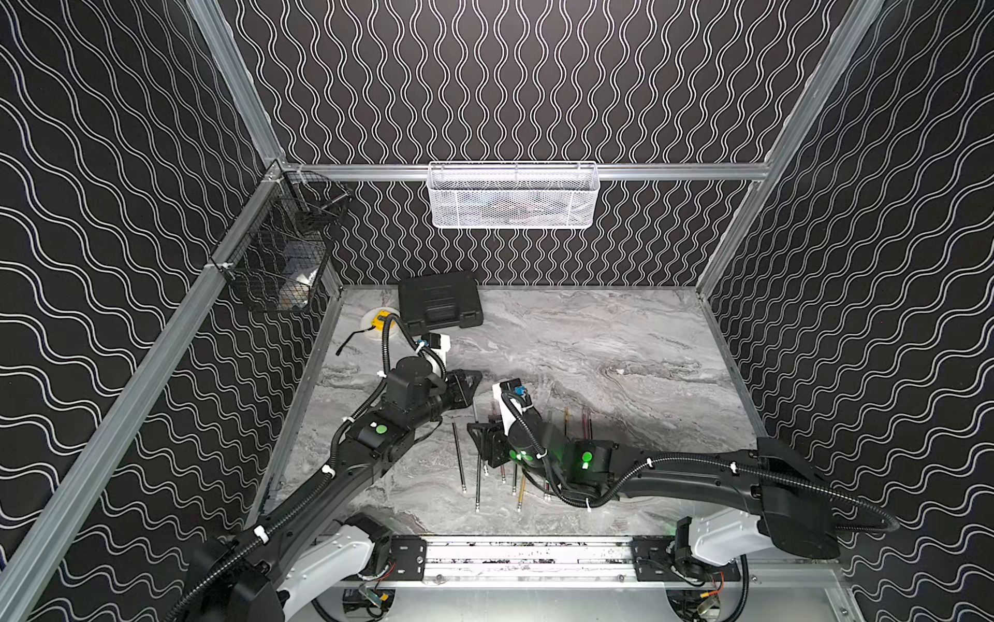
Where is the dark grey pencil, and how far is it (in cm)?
(458, 453), 89.1 cm
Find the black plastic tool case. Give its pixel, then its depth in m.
(448, 299), 1.141 m
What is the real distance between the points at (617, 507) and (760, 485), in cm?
44.3
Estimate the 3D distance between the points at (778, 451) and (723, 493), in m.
0.080
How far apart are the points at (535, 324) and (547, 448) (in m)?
0.641
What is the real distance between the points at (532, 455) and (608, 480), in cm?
10.7
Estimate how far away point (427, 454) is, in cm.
89.7
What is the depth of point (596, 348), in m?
1.093
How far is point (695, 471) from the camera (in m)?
0.484
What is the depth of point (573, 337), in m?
1.121
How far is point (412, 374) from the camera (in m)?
0.587
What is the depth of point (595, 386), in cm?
101.2
